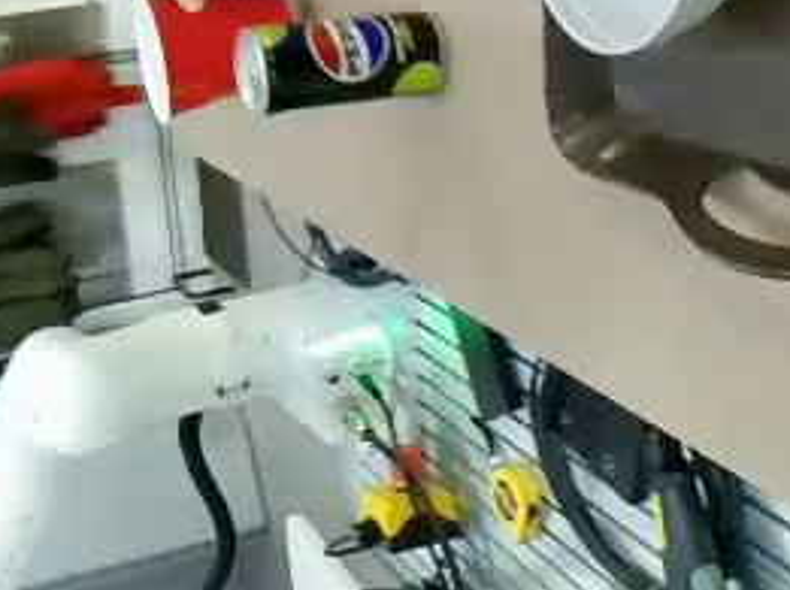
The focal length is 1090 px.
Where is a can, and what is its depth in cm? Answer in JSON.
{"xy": [385, 55], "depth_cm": 60.9}
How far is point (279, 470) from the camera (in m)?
4.417
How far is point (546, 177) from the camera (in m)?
0.564
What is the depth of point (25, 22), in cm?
390.3
